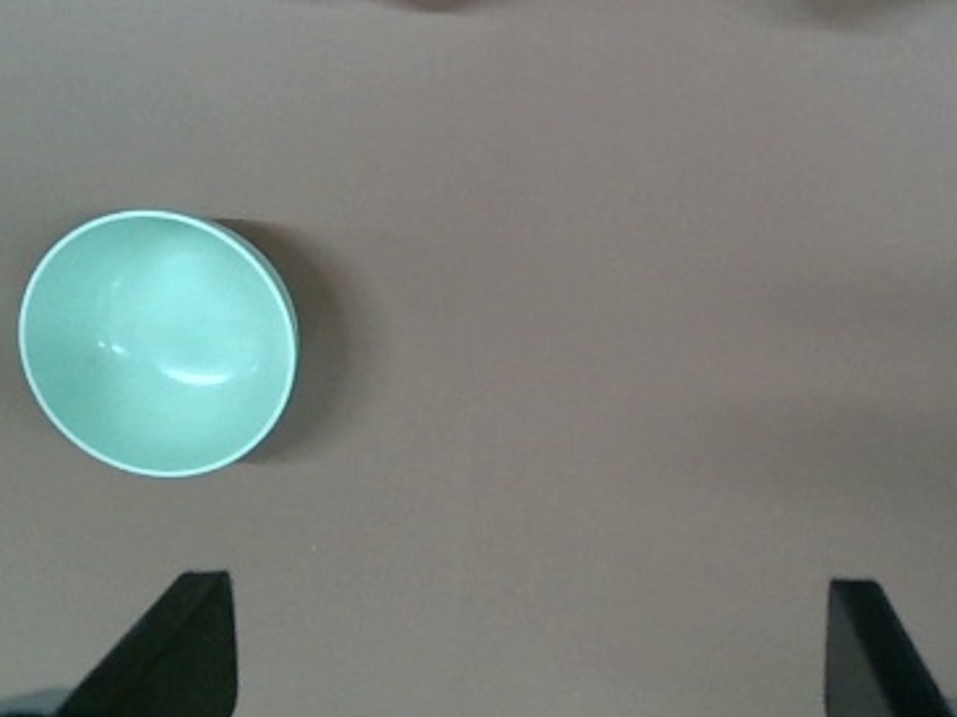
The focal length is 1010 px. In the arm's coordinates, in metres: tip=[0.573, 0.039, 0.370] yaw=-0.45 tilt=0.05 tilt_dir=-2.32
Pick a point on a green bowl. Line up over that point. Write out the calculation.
Green bowl: pixel (157, 319)
Going straight down, the gripper lands at: (587, 235)
Gap right in the image ≈ -0.230 m
Gap up in the image ≈ -0.042 m
Image right, in the arm's axes = (cos(yaw), sin(yaw)) = (cos(-0.45), sin(-0.45)) = (0.900, -0.435)
Image up, in the arm's axes = (-sin(yaw), cos(yaw)) = (0.435, 0.900)
Move = gap right · image right + gap up · image up = -0.230 · (0.900, -0.435) + (-0.042) · (0.435, 0.900) = (-0.225, 0.062) m
New position = tip + move = (0.573, 0.039) + (-0.225, 0.062) = (0.348, 0.101) m
Length of the move = √((-0.225)² + 0.062²) = 0.233 m
Already lined up (within 0.02 m)? 0.233 ≥ 0.02, so no
